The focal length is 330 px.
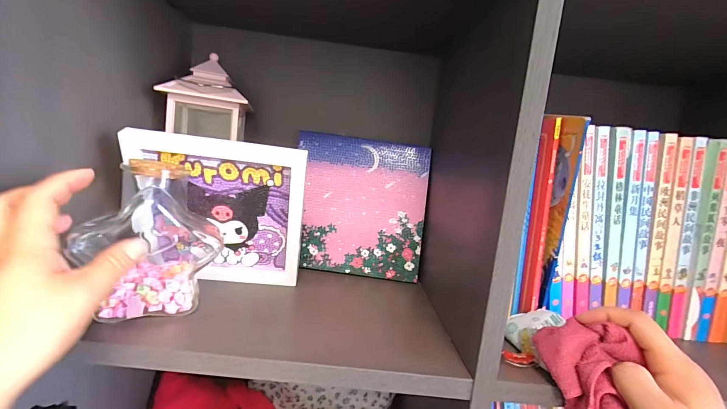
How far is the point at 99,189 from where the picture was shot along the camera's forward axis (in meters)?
0.340

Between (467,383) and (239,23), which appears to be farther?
(239,23)

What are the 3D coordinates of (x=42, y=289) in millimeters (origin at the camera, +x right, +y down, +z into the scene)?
(-181, 48, 189)

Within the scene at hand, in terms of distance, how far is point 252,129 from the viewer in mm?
503

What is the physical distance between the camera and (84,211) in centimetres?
32.5

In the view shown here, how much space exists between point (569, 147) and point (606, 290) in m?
0.181

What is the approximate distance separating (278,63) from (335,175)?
0.189 meters

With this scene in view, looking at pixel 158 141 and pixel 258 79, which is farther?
pixel 258 79

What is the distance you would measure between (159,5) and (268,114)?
180 mm

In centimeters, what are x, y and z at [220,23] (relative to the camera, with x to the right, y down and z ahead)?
(-20.0, -25.3, 46.7)

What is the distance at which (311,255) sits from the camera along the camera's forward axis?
479mm

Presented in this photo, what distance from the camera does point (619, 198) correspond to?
37.3 centimetres

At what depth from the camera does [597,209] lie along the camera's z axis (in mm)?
373

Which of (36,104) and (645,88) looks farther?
(645,88)

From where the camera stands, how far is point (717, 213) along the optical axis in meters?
0.375

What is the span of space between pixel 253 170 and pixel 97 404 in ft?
1.054

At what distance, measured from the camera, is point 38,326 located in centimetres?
18.3

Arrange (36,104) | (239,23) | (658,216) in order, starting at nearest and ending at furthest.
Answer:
1. (36,104)
2. (658,216)
3. (239,23)

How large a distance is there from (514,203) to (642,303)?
27.5 centimetres

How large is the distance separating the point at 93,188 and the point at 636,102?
0.748 m

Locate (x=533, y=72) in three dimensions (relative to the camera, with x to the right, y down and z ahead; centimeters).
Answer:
(12.1, -9.4, 23.8)

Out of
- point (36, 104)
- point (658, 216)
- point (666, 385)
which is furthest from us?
point (658, 216)

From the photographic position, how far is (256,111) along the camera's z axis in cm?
50.4
